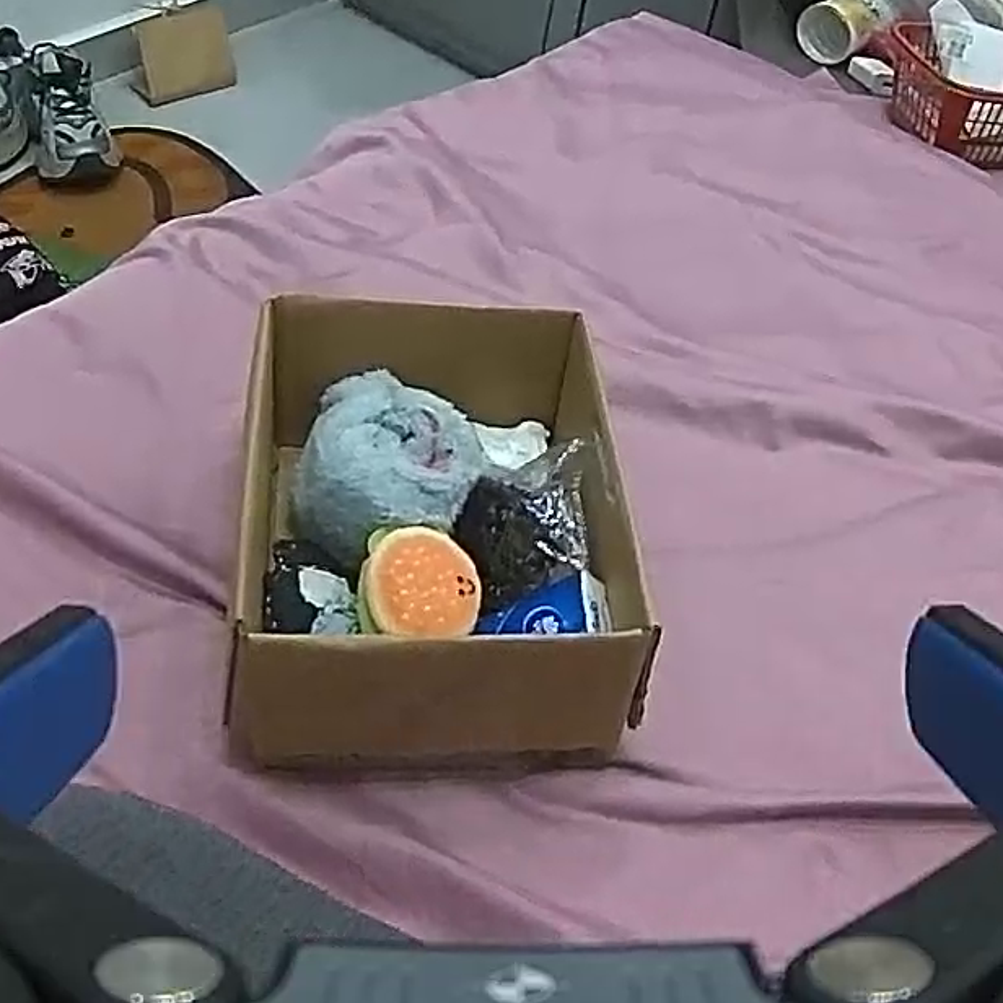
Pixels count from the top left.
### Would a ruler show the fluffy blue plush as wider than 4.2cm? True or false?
true

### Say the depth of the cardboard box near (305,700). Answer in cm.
41.0cm

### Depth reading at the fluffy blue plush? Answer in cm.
50.1cm

